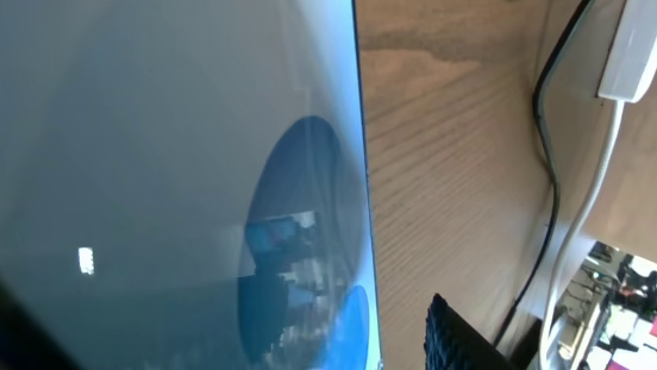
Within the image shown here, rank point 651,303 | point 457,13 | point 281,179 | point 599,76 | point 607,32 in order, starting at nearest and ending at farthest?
point 281,179 < point 457,13 < point 607,32 < point 599,76 < point 651,303

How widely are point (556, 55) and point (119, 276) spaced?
196 mm

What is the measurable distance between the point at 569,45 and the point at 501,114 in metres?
0.072

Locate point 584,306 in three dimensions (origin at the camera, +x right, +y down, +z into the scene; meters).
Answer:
(1.471, 0.697, 2.134)

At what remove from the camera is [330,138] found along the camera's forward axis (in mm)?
90

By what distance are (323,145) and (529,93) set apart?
0.143m

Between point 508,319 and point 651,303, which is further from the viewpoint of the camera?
point 651,303

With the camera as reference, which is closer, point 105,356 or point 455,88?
point 105,356

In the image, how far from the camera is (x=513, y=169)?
20.7 cm

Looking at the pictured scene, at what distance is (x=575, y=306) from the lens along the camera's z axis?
85.21 inches

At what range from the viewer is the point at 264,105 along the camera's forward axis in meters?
0.073

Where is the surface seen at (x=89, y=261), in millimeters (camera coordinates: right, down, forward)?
(-36, 11, 59)

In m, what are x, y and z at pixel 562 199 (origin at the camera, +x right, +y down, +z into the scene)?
(0.209, 0.013, 0.335)

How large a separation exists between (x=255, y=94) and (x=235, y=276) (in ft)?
0.121

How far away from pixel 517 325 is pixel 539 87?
0.302 metres

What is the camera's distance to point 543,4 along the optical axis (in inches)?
6.26

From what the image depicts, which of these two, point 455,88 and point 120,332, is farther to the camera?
point 455,88

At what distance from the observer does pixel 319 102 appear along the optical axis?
0.083 metres

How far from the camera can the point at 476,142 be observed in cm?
15.9

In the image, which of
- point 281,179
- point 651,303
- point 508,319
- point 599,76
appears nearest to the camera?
point 281,179

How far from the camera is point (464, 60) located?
0.421 ft

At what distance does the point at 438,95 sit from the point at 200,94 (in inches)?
3.29

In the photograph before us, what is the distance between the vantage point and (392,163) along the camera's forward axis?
4.67 inches
